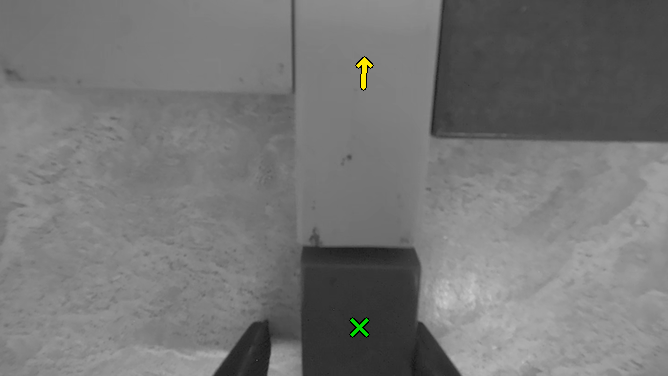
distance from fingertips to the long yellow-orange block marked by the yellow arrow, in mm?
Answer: 77
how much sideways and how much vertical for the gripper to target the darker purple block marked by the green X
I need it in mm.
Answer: right 5 and up 20
